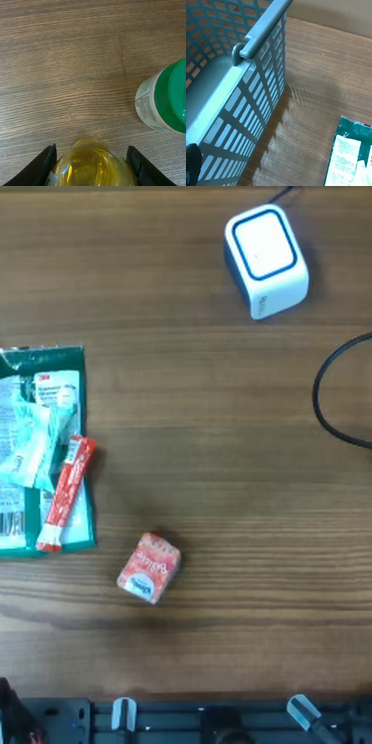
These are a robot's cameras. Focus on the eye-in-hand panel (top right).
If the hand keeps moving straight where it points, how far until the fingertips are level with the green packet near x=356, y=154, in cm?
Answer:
~18.2 centimetres
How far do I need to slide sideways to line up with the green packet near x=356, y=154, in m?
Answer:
0.138 metres right
